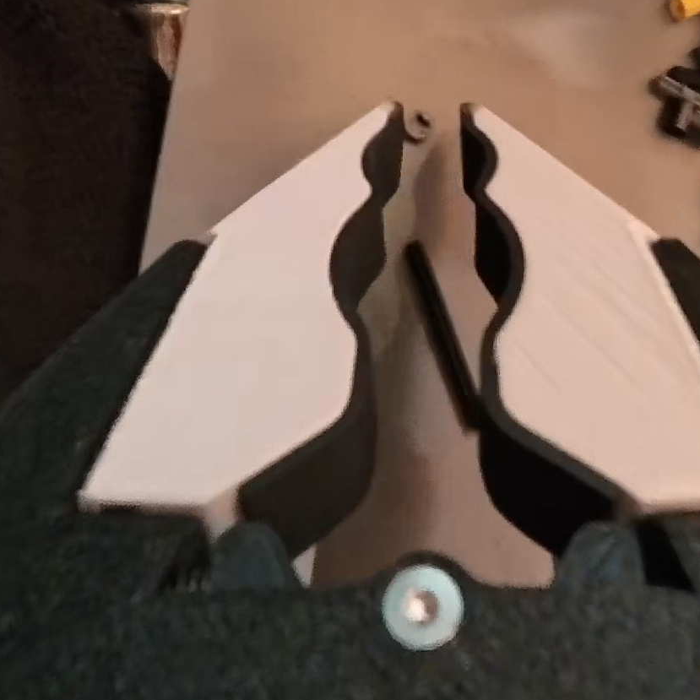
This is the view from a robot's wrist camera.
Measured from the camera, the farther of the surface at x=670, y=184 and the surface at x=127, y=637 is the surface at x=670, y=184.
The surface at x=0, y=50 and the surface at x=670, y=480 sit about 19.9 centimetres from each other.
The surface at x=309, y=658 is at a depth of 5.7 centimetres.
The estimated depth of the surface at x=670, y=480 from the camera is 6.7 centimetres.
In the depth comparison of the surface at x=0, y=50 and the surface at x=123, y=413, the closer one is the surface at x=123, y=413.
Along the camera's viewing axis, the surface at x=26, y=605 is 6.7 centimetres out.
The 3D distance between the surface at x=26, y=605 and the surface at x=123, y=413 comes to 1.9 centimetres.
